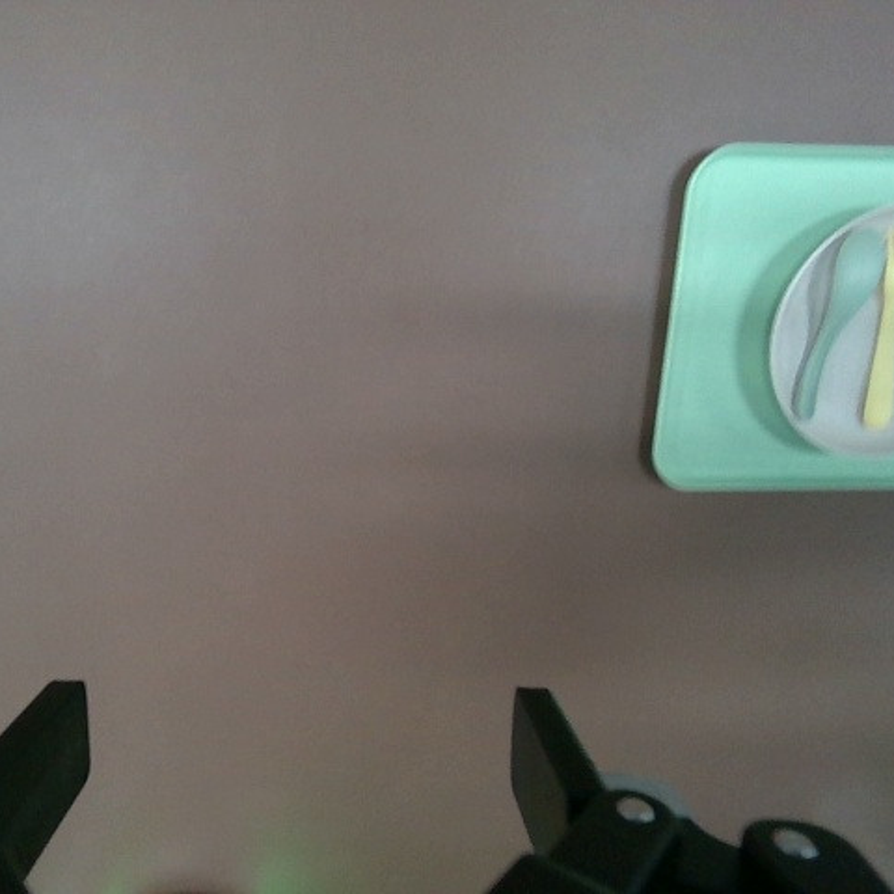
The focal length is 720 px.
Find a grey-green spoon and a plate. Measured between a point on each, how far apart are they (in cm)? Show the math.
Grey-green spoon: pixel (859, 259), depth ~ 54.6 cm
Plate: pixel (835, 429), depth ~ 58.9 cm
Gap across the image ~ 12.8 cm
Depth gap = 58.9 - 54.6 = 4.3 cm
Distance = sqrt(gap across the image**2 + depth gap**2) = sqrt(12.8**2 + 4.3**2) = 13.5 cm
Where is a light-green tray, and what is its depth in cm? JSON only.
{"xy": [764, 203], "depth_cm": 54.6}
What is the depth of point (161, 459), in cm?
57.5
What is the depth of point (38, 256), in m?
0.531
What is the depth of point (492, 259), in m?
0.550
